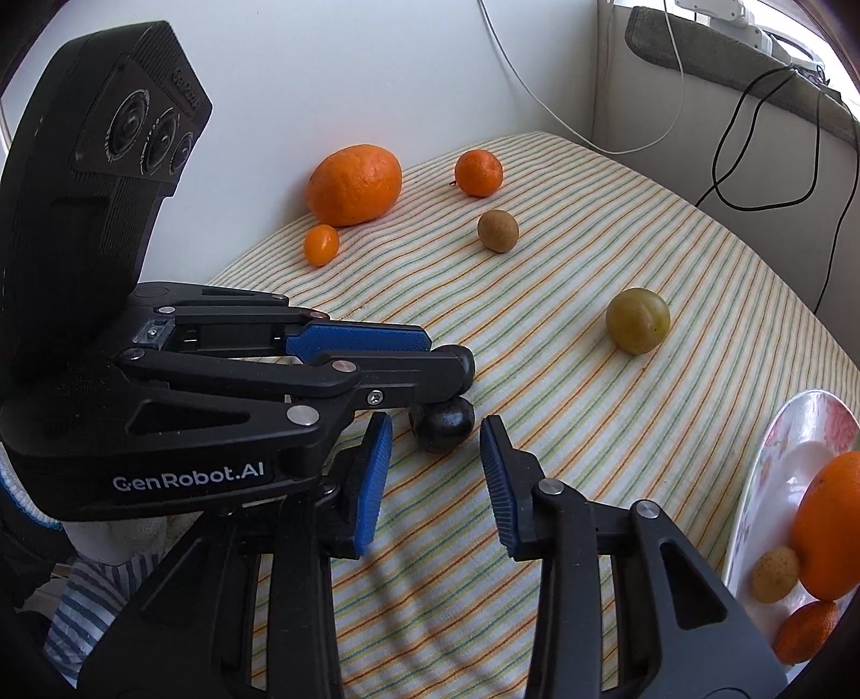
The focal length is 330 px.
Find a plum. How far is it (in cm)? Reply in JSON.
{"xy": [442, 425], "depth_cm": 11.6}
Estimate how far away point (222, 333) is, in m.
0.107
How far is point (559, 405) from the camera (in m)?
0.133
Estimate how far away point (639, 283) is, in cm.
16.8
